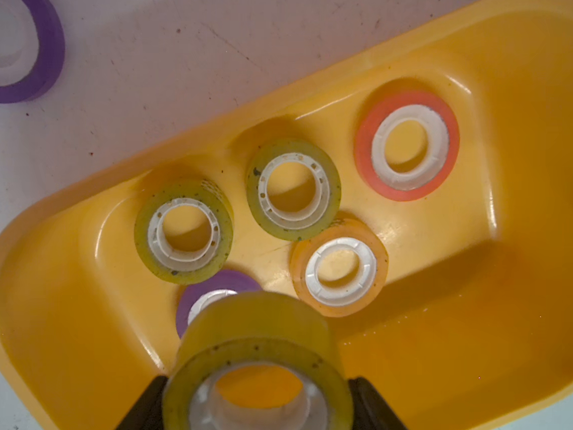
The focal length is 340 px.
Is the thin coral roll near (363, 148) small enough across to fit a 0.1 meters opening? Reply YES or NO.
YES
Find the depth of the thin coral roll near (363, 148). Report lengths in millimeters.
about 170 millimeters
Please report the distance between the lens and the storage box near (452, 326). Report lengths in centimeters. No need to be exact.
about 19 centimeters
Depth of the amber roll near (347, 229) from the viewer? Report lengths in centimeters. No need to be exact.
about 18 centimeters
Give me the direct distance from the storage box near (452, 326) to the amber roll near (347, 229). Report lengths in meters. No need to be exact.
about 0.08 meters
